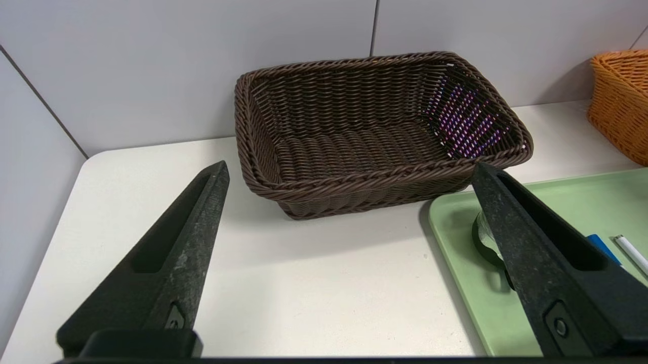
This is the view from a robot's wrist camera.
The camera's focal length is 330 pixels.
What's the overall length of the dark brown basket at column 374, row 182? (Unit: cm)
Answer: 30 centimeters
Estimate the dark brown basket at column 374, row 182's real width, not how big it looks in the image. (Unit: cm)
Answer: 19 centimeters
